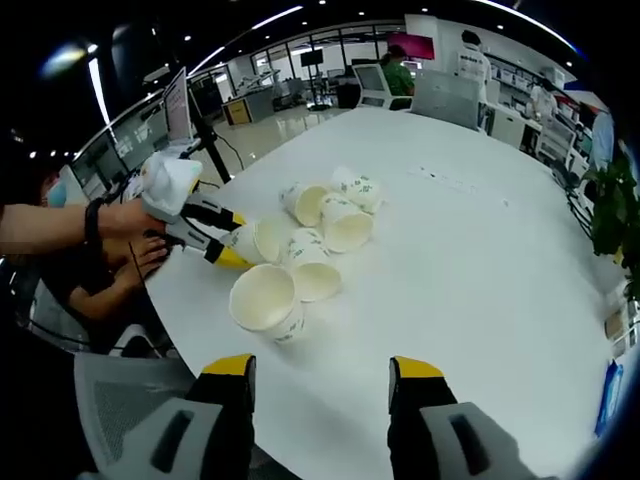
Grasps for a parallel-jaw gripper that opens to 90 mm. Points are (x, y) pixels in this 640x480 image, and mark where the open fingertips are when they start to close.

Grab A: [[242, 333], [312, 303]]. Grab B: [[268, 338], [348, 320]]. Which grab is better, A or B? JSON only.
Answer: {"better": "A", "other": "finger_hits_object"}

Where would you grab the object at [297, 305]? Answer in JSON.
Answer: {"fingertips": [[244, 334], [302, 285]]}

